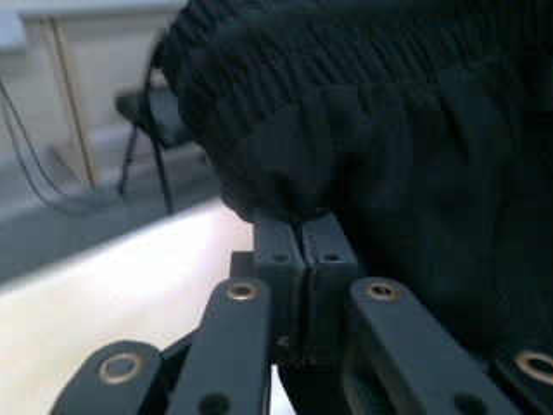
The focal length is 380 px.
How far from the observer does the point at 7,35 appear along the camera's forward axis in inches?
41.66

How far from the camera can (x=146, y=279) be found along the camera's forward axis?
0.370 metres

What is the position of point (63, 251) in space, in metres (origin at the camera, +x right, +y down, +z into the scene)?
(-0.730, 0.151, 1.229)

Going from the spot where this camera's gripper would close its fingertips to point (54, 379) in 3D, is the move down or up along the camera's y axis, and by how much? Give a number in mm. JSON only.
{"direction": "down", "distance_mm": 129}

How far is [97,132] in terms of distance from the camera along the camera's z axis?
142.4cm

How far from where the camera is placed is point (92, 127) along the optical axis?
1398 mm

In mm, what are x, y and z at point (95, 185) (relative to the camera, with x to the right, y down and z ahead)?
(-758, -91, 1519)

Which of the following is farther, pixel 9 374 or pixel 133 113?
pixel 133 113

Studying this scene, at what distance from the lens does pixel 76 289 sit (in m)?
0.348

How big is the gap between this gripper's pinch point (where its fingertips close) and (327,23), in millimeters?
66

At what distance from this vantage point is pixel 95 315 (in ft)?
1.083

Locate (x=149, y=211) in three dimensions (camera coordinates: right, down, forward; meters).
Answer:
(-0.500, 0.017, 1.442)

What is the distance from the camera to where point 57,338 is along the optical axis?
30.8cm

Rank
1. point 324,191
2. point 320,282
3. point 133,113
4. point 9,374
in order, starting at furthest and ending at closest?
1. point 133,113
2. point 9,374
3. point 324,191
4. point 320,282

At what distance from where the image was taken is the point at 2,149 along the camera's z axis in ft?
3.975

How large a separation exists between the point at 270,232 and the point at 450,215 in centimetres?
6.8

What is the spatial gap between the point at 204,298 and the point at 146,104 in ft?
2.797

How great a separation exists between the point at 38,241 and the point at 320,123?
1431 mm

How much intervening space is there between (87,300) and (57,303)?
0.084ft

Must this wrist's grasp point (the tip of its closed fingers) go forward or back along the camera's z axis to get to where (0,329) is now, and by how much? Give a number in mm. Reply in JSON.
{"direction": "forward", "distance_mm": 194}

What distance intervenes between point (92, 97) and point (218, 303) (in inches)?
59.31

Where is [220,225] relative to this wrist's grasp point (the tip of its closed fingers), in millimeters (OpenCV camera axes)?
(-71, 15, 333)

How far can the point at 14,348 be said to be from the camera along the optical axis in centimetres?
29.5

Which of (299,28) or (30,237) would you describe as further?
(30,237)

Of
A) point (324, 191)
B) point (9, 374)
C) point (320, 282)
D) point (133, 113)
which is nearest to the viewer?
point (320, 282)

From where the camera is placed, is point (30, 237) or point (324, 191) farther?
point (30, 237)

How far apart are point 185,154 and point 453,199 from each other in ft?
5.744
